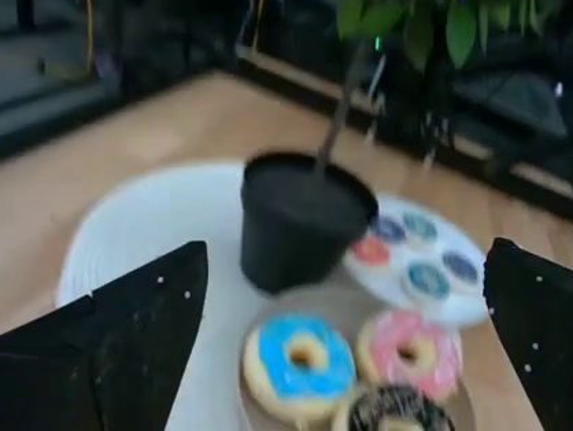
**Please work out how wide the light blue donut at [296, 382] is. Answer in centimeters.**
6.8 centimeters or so.

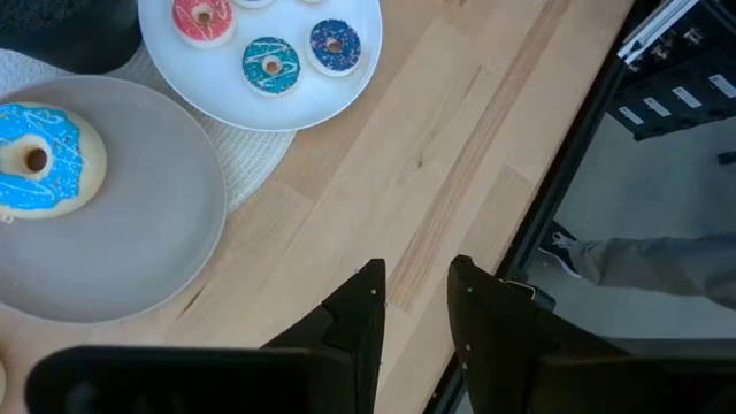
**Please work out how wide the sprinkled blue donut at [269, 50] is. Answer in centimeters.**
4.6 centimeters or so.

